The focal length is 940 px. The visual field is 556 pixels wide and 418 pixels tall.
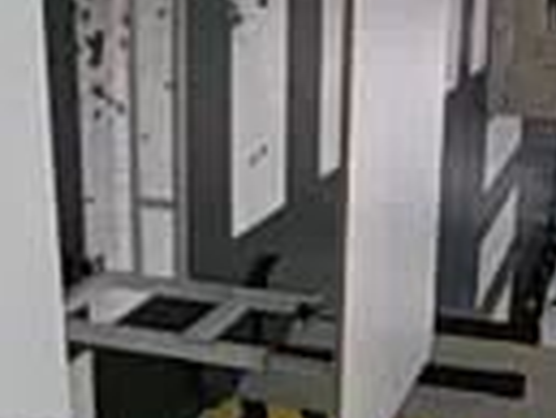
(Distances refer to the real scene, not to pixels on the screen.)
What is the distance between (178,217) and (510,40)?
5.076 m

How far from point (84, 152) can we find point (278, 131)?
1031 mm

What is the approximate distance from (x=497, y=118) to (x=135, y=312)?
16.615 feet

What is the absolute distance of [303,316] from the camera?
6.070 ft

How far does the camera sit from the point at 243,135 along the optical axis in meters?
2.736

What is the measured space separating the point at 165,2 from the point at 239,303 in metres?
0.780

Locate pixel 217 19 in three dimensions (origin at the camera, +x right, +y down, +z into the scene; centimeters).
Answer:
(-14.8, -50.1, 249.0)

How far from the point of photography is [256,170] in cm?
285.2

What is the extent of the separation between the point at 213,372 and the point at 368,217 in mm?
1434

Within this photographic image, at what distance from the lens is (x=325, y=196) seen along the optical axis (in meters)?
3.473

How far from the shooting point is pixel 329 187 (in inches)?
137.80

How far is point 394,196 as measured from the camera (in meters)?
1.516

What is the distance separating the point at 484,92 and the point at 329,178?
3126mm

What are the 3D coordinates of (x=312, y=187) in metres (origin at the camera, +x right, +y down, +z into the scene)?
(0.134, -0.078, 3.329)

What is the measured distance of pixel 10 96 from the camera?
608 mm

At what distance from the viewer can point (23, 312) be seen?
64.9cm

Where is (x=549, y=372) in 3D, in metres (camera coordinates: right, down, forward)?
(0.885, 0.533, 2.967)

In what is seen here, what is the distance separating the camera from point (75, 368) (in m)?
2.080
